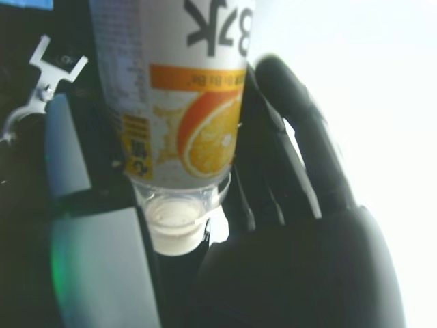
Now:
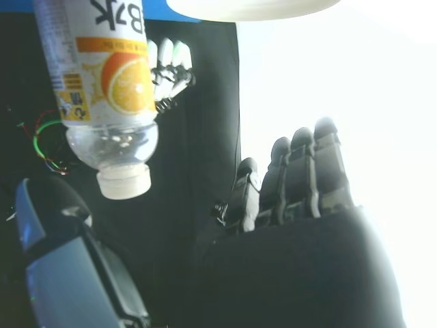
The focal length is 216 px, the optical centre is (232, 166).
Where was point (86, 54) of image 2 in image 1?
moved
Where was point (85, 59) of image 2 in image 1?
moved
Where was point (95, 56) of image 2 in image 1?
moved
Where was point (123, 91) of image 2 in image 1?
moved
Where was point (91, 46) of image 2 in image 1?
moved
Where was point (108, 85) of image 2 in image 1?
moved
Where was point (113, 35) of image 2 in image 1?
moved
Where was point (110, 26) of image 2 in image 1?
moved
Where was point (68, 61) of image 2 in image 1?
moved
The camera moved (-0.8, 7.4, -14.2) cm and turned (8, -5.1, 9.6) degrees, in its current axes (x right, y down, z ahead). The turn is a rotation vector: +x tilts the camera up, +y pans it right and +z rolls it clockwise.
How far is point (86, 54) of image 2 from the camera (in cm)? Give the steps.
Same point in image 1: it moved, so can't triangulate
Depth by eye ≈ 11.2 cm
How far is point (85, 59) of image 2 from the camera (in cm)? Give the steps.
Same point in image 1: it moved, so can't triangulate
Depth by eye ≈ 11.2 cm
